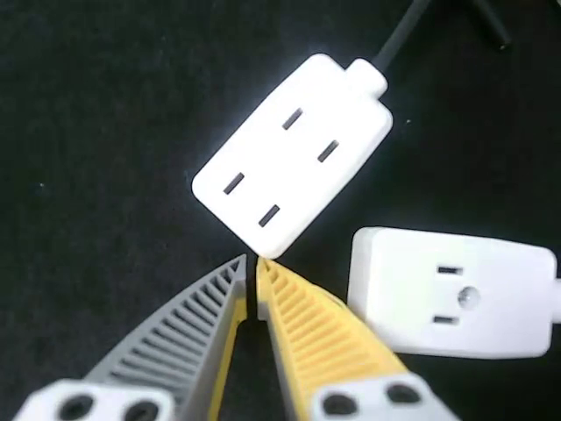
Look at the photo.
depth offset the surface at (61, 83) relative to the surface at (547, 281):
2.3cm
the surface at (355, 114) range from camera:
9.8cm
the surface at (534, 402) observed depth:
11.9cm
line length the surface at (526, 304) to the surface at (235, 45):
10.5cm
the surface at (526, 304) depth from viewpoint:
9.7cm
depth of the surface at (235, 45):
11.9cm
